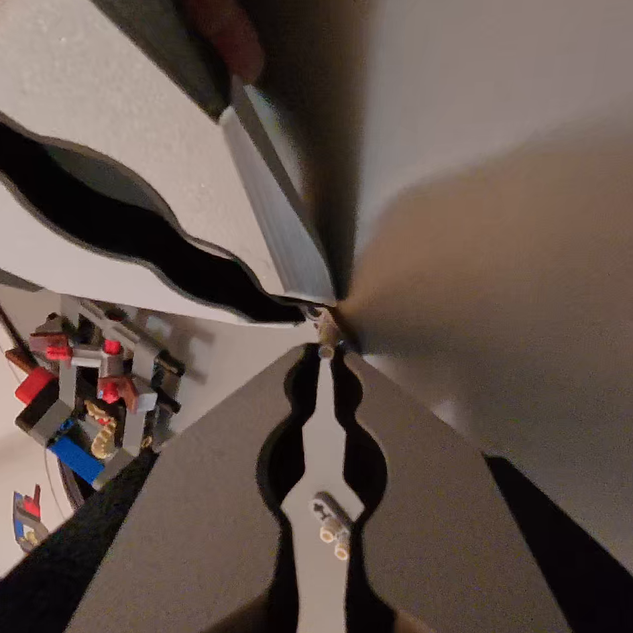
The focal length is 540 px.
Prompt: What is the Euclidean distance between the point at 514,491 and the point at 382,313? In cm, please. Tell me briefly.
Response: Estimated: 7.2 cm.

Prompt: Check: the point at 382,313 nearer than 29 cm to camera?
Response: yes

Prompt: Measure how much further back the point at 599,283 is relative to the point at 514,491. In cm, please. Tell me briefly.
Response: By about 4.0 cm.

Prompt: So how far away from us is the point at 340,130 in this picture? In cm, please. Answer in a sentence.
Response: I'd say 14.1 cm.

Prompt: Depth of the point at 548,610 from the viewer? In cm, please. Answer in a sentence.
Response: I'd estimate 6.4 cm.

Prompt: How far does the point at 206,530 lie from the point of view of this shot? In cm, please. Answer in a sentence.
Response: That's 7.7 cm.

